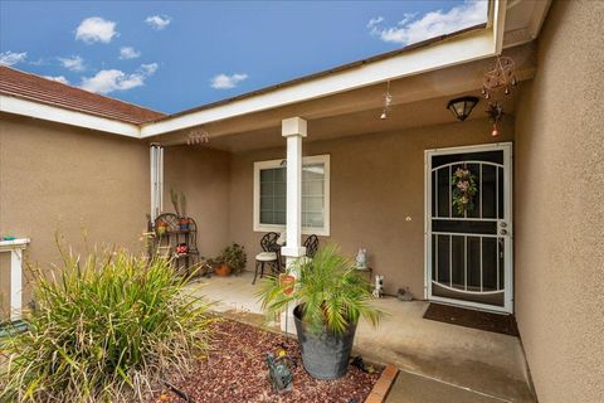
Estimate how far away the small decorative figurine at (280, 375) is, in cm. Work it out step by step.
Edges: (272, 352), (280, 392)
Physical size ≈ 31.1 cm
Apparent size = √((280 - 272)² + (392 - 352)²) = 41 px
Focal length ≈ 280 px
Depth = focal length × physical size / apparent size = 280 × 31.1 / 41 = 212.4 cm
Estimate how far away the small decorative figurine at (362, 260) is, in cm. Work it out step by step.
Edges: (361, 248), (361, 269)
Physical size ≈ 33.8 cm
Apparent size = 269 - 248 = 21 px
Depth = focal length × physical size / apparent size = 280 × 33.8 / 21 = 450.7 cm
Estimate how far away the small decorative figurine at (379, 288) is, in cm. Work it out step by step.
Edges: (380, 275), (377, 298)
Physical size ≈ 36.6 cm
Apparent size = √((380 - 377)² + (298 - 275)²) = 23 px
Depth = focal length × physical size / apparent size = 280 × 36.6 / 23 = 445.6 cm
